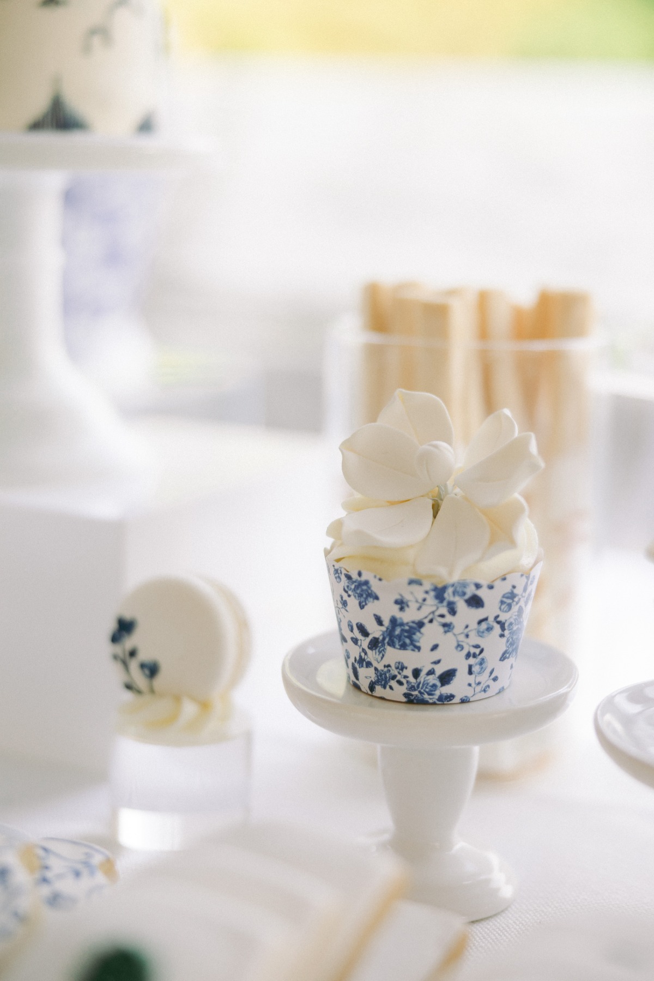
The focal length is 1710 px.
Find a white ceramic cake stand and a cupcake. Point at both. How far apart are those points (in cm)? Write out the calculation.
White ceramic cake stand: pixel (433, 761), depth ~ 57.5 cm
Cupcake: pixel (434, 554), depth ~ 53.3 cm
Gap across the image ~ 7.1 cm
Depth gap = 57.5 - 53.3 = 4.2 cm
Straight-line distance = sqrt(gap across the image**2 + depth gap**2) = sqrt(7.1**2 + 4.2**2) = 8.2 cm
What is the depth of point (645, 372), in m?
0.697
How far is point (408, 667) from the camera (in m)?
0.542
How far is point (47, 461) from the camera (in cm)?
70.8
